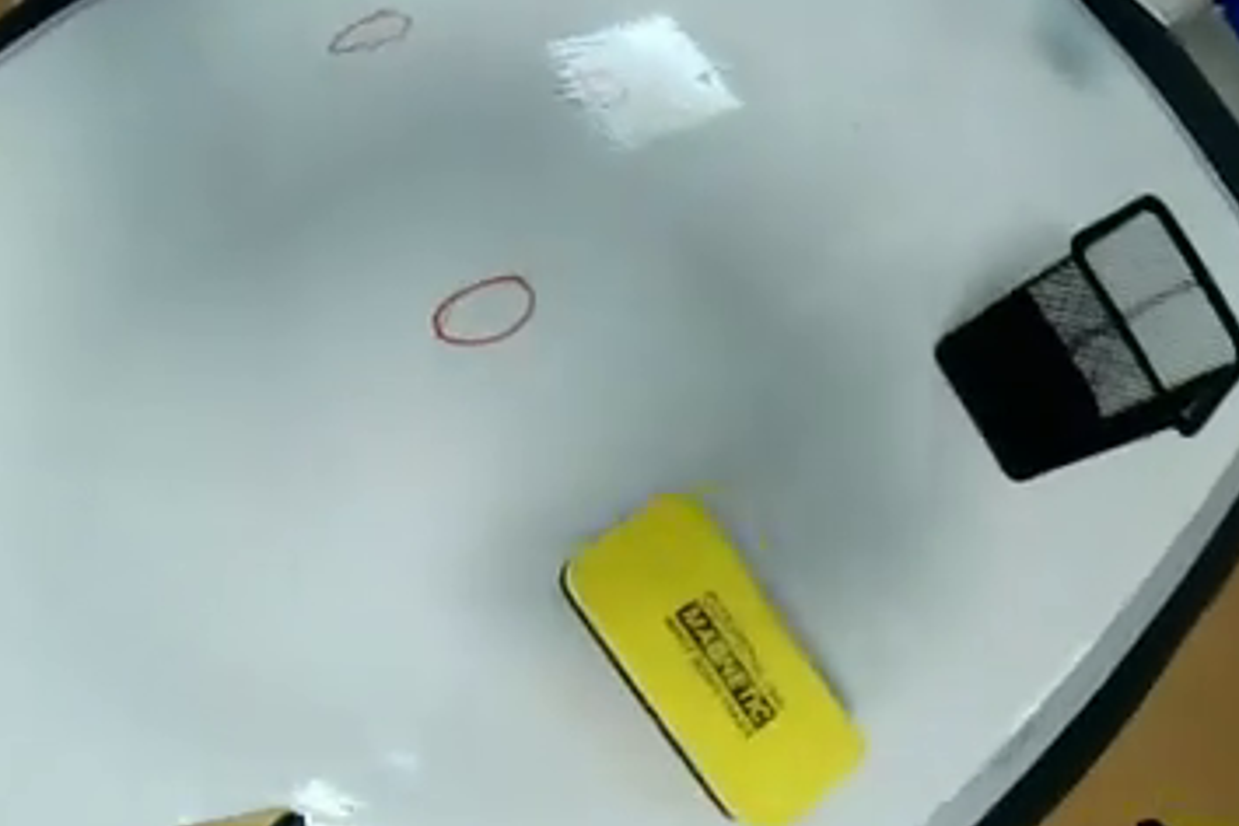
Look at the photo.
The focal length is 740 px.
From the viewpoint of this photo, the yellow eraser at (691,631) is 0.22 m away.
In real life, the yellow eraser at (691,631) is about 0.11 m long.
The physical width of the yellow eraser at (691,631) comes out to 0.05 m.
